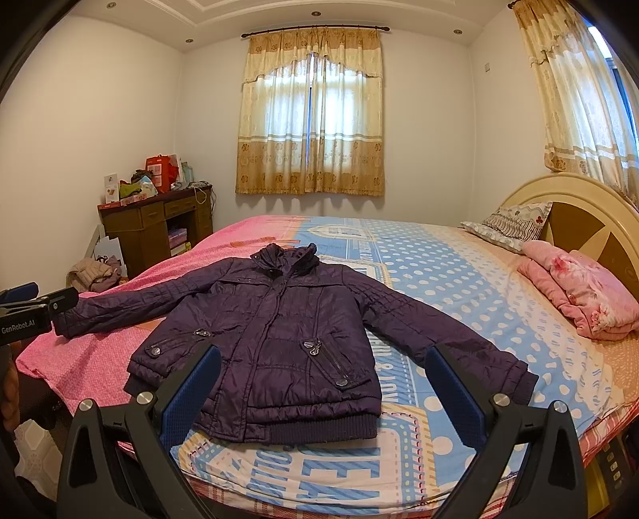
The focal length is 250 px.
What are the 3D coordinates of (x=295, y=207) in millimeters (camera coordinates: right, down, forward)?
(-254, -637, 2313)

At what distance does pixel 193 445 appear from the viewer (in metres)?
0.24

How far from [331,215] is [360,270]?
165.5cm

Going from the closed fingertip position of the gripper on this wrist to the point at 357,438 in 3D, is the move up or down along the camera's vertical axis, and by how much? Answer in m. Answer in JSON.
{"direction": "down", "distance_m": 0.161}

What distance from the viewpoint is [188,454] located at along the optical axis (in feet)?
0.73

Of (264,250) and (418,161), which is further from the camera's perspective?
(418,161)

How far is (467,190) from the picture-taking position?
2.05m

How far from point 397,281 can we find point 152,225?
1.73 meters

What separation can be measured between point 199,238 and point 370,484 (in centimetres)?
241.5

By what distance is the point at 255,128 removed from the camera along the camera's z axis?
200.3 centimetres

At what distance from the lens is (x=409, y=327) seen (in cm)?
44.7

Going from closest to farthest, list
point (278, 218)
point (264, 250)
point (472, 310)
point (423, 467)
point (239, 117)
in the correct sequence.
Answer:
point (423, 467) < point (472, 310) < point (264, 250) < point (278, 218) < point (239, 117)

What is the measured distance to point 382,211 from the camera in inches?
88.04

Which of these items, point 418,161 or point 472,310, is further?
point 418,161

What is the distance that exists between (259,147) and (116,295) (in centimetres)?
206.2

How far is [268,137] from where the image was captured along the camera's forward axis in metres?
2.03

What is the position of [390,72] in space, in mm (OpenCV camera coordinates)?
(655, -1931, 1716)

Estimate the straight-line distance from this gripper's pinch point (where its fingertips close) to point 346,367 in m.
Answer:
0.24

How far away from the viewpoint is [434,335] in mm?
415

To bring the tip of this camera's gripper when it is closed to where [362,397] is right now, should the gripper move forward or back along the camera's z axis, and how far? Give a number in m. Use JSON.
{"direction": "forward", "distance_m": 0.162}

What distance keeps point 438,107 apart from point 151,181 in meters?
2.79

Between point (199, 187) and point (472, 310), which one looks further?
point (199, 187)

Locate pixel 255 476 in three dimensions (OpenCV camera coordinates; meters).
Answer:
(-0.081, 0.244, 0.217)

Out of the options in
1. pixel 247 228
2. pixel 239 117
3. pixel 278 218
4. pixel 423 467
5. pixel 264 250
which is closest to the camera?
pixel 423 467

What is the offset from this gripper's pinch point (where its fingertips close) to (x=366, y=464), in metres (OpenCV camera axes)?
(0.052, 0.192, 0.102)

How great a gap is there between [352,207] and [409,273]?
1.65 meters

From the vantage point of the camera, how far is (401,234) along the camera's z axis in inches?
48.20
